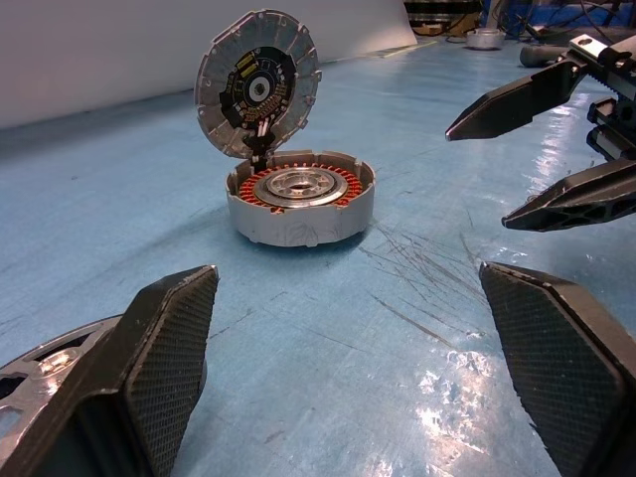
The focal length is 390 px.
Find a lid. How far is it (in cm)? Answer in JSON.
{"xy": [259, 75], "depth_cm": 23.8}
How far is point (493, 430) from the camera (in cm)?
13.2
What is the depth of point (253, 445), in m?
0.13
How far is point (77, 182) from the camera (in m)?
0.32
